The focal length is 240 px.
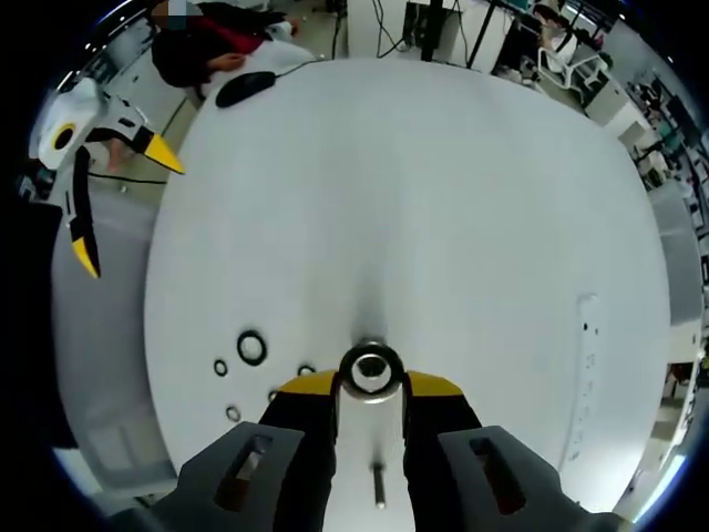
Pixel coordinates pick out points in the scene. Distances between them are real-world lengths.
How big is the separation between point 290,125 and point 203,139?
0.505 feet

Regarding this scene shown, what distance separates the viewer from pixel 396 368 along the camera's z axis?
119 millimetres

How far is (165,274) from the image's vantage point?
0.704 ft

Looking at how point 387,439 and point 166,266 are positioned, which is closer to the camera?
point 387,439

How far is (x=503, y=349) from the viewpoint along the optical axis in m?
0.195

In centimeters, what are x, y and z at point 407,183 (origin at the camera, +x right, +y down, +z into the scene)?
(4.6, -9.2, 23.3)

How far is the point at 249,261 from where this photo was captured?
21.6 cm

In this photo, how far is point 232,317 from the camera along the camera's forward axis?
204 millimetres

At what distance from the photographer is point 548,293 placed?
0.677 ft

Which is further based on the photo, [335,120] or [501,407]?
[335,120]

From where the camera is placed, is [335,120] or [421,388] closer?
[421,388]

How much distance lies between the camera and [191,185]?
0.240 meters

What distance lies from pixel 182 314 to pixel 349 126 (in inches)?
11.71

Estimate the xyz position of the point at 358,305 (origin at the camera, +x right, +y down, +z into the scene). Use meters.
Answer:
(-0.004, 0.030, 0.207)

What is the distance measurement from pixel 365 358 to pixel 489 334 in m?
0.143

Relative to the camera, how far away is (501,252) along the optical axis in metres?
0.217

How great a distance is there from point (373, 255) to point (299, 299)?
7.9cm

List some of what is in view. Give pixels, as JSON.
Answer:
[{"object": "large washer", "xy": [345, 370]}]
